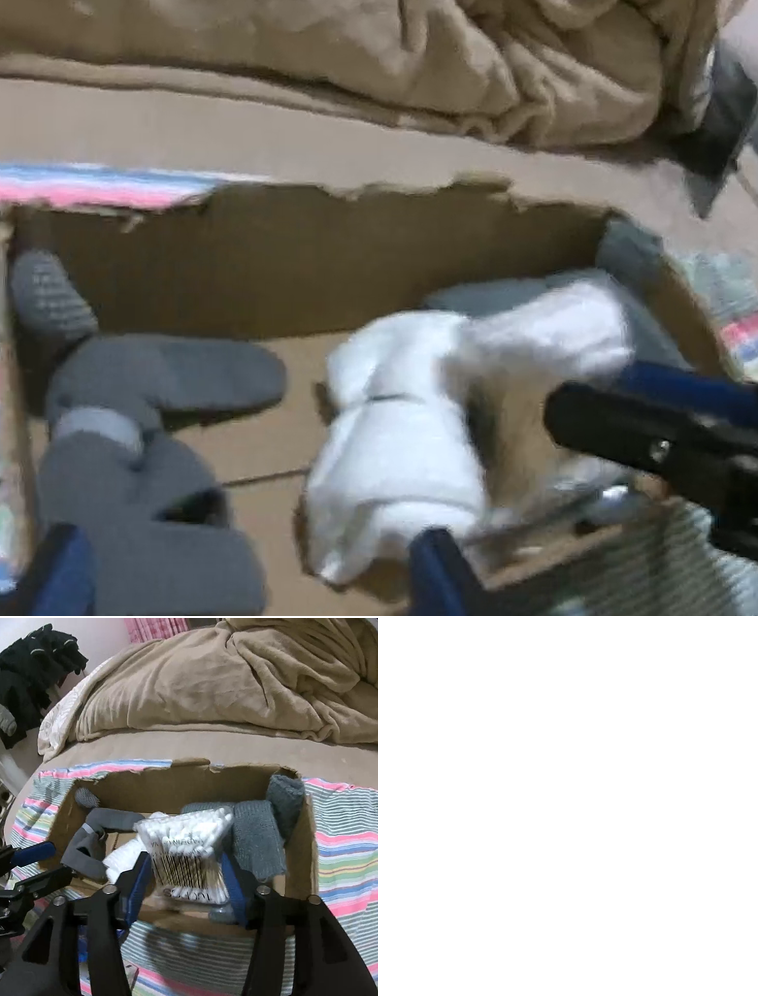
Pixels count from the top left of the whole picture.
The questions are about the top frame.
Q: closer to camera: the cardboard box at (300, 251) or the white sock roll at (403, 458)? Tell me briefly.
A: The white sock roll is closer.
Q: How far from the camera would you say the grey sock at (144, 479) is, in cm? Tell me briefly.
A: 14.4 cm from the camera.
Q: Now find how far the white sock roll at (403, 458) is from the surface at (101, 527). Report lengths in cm. Tell me briefly.
A: Roughly 8.3 cm.
Q: For this image, determine the depth of the surface at (360, 450). Report lengths in cm. Tell me briefly.
A: Maybe 17.4 cm.
Q: what is distance of the surface at (648, 567) to the camera
Report lengths in cm. Tell me briefly.
A: Around 23.3 cm.
Q: What distance separates the surface at (101, 527) from the camera, in cm? Tell me briefly.
A: Looks like 13.1 cm.
Q: Estimate the distance from the camera to the surface at (126, 397). Report lengths in cm. Tell me briefly.
A: It's about 16.2 cm away.
Q: What's the range from the camera to the surface at (548, 207), in cm? Tell me briefly.
A: 25.5 cm, roughly.
